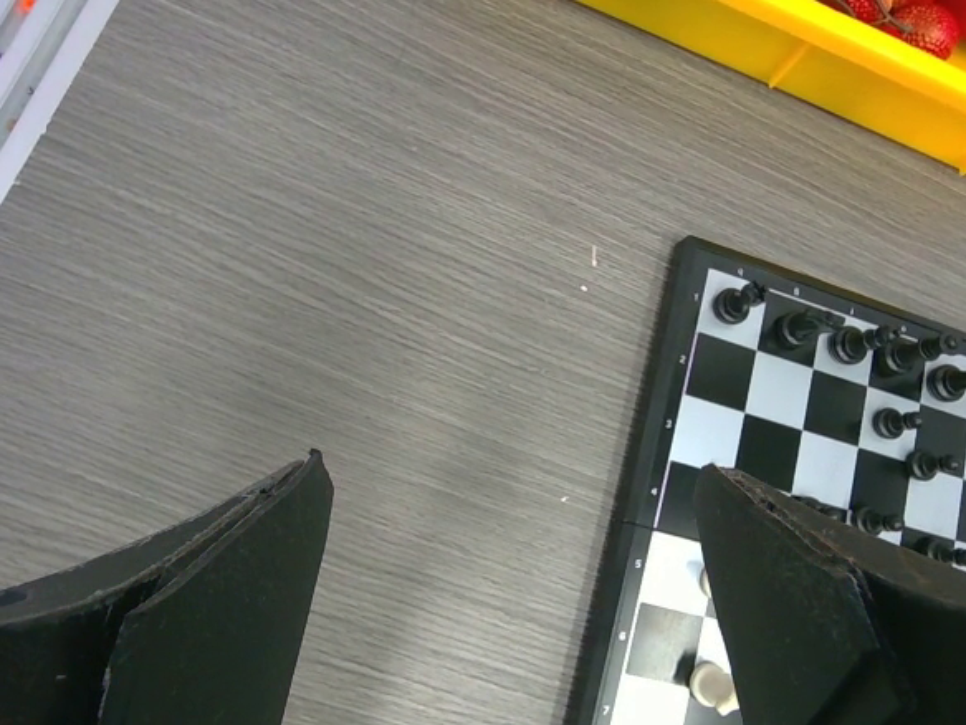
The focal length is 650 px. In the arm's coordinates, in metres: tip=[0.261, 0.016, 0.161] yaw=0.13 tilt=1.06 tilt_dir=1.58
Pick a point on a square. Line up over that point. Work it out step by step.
Square: at (766, 456)
Where the gripper would land: (451, 497)
Gap right in the picture ≈ 0.146 m
Gap up in the picture ≈ 0.018 m
Picture right, in the arm's axes = (cos(yaw), sin(yaw)) = (cos(0.13), sin(0.13)) = (0.992, 0.130)
Picture up, in the arm's axes = (-sin(yaw), cos(yaw)) = (-0.130, 0.992)
Move = gap right × picture right + gap up × picture up = 0.146 × (0.992, 0.130) + 0.018 × (-0.130, 0.992) = (0.142, 0.037) m
New position = tip + move = (0.261, 0.016) + (0.142, 0.037) = (0.403, 0.053) m
Distance to move = √(0.142² + 0.037²) = 0.147 m
Already lined up (within 0.02 m)? 0.147 ≥ 0.02, so no
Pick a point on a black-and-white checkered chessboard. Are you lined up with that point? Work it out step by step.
Black-and-white checkered chessboard: at (748, 404)
Where the gripper would land: (451, 497)
Gap right in the picture ≈ 0.137 m
Gap up in the picture ≈ 0.043 m
Picture right, in the arm's axes = (cos(yaw), sin(yaw)) = (cos(0.13), sin(0.13)) = (0.992, 0.130)
Picture up, in the arm's axes = (-sin(yaw), cos(yaw)) = (-0.130, 0.992)
Move = gap right × picture right + gap up × picture up = 0.137 × (0.992, 0.130) + 0.043 × (-0.130, 0.992) = (0.130, 0.060) m
New position = tip + move = (0.261, 0.016) + (0.130, 0.060) = (0.391, 0.076) m
Distance to move = √(0.130² + 0.060²) = 0.143 m
Lined up (within 0.02 m)? 0.143 ≥ 0.02, so no
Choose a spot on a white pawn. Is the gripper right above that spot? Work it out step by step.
White pawn: at (712, 686)
Where the gripper would land: (451, 497)
Gap right in the picture ≈ 0.111 m
Gap up in the picture ≈ -0.081 m
Picture right, in the arm's axes = (cos(yaw), sin(yaw)) = (cos(0.13), sin(0.13)) = (0.992, 0.130)
Picture up, in the arm's axes = (-sin(yaw), cos(yaw)) = (-0.130, 0.992)
Move = gap right × picture right + gap up × picture up = 0.111 × (0.992, 0.130) + (-0.081) × (-0.130, 0.992) = (0.121, -0.066) m
New position = tip + move = (0.261, 0.016) + (0.121, -0.066) = (0.382, -0.050) m
Distance to move = √(0.121² + (-0.066)²) = 0.138 m
Lined up (within 0.02 m)? 0.138 ≥ 0.02, so no
